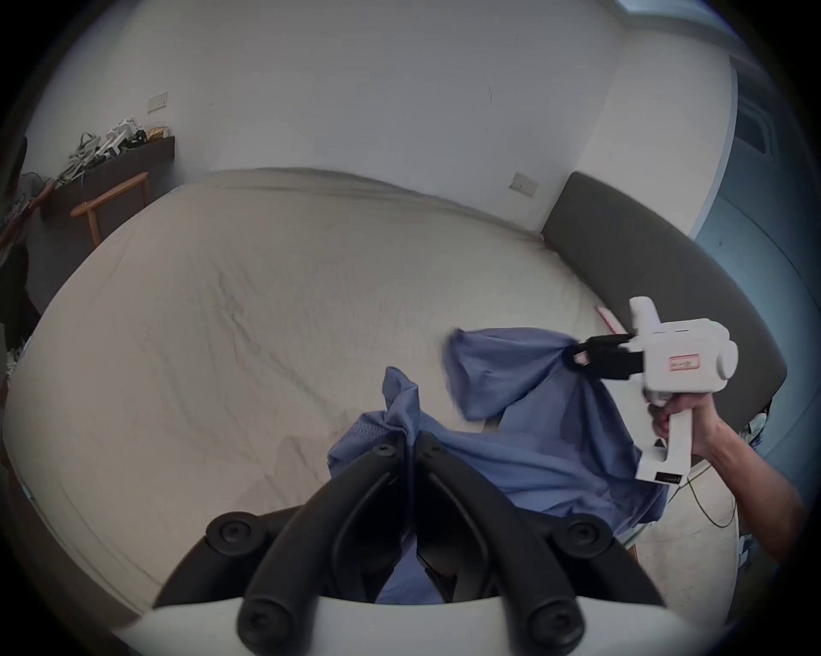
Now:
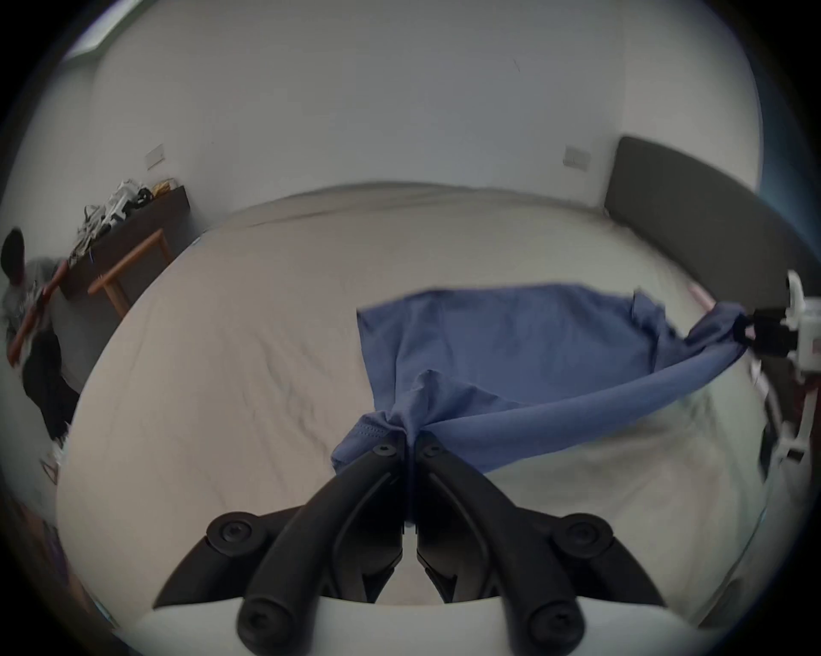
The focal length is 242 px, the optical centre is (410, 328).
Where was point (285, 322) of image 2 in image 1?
[236, 260]
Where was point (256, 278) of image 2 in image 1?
[221, 229]
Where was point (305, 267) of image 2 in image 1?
[259, 227]
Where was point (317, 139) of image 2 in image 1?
[299, 124]
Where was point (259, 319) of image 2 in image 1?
[219, 256]
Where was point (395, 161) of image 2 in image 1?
[360, 157]
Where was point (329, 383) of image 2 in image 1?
[254, 297]
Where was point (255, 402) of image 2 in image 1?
[205, 302]
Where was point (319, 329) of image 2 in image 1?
[257, 267]
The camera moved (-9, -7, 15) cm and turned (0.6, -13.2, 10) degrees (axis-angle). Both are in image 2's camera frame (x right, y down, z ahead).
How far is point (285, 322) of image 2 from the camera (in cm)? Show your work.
In image 1: (236, 260)
Lens distortion: too large to triangulate
Depth by eye ≈ 32.4 cm
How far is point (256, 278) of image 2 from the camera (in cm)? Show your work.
In image 1: (221, 229)
Lens distortion: too large to triangulate
Depth by eye ≈ 41.6 cm
